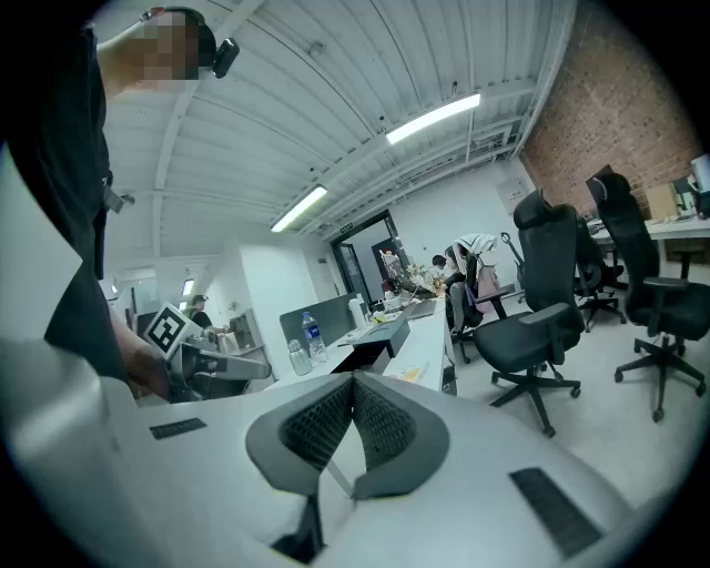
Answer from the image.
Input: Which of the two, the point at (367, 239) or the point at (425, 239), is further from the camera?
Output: point at (367, 239)
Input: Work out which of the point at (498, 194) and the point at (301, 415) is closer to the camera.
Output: point at (301, 415)
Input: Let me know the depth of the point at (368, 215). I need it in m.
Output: 3.9
